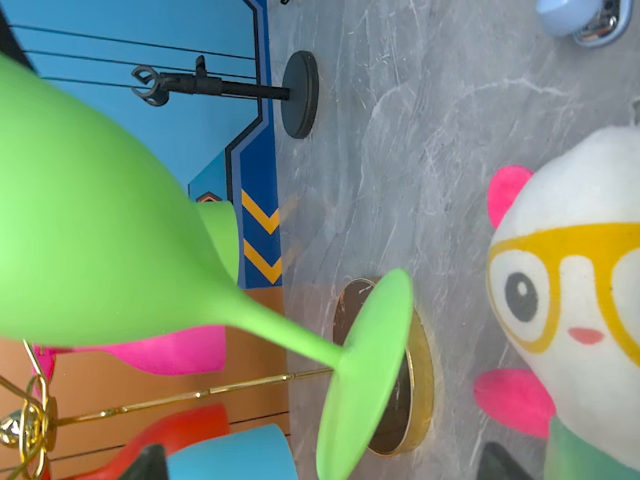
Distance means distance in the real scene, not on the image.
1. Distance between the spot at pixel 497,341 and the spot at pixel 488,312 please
19 mm
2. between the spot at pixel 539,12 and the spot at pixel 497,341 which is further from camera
the spot at pixel 497,341
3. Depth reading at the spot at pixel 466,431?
317 mm
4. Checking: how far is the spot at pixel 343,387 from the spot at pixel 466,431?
211 mm
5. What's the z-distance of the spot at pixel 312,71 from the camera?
546 mm
